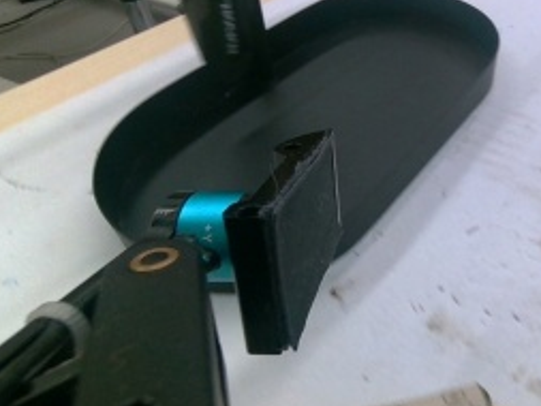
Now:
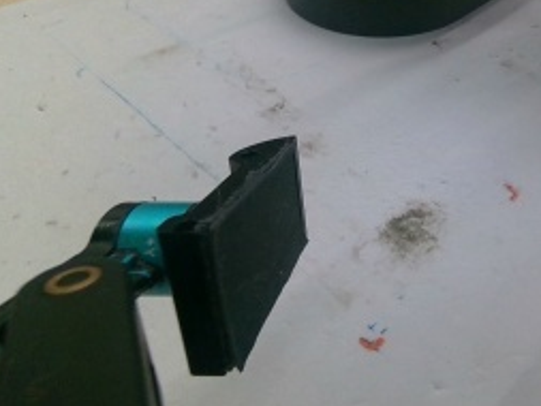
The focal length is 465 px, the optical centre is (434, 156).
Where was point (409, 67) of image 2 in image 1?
[293, 362]
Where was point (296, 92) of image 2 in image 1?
out of view
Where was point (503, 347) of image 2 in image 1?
out of view
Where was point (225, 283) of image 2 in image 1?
on the gripper
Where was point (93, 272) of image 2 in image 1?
on the gripper
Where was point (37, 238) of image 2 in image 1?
out of view
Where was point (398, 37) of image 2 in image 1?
hidden
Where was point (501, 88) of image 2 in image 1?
[429, 390]
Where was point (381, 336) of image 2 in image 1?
out of view
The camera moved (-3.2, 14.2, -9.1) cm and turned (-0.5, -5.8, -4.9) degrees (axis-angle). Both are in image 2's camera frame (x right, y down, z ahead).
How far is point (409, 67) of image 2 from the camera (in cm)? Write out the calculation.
Match in image 1: (293, 362)
Lens distortion: small
Without the rotation = (293, 362) rotated by (0.5, 5.8, 4.9) degrees = (327, 341)
Shift in y = 341 - 67 = 274 px
Pixels from centre = 341 - 156 = 185 px
Depth = (focal length * move down - pixels from centre * move ahead) / shift = (465 * 14.2 - 185 * (-9.1)) / 274 = (6603 - (-1683.5)) / 274 = 8286.5 / 274 = 30.2 cm
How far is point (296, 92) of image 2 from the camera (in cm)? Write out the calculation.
Match in image 1: out of view, so can't triangulate
Depth ~ 27.3 cm
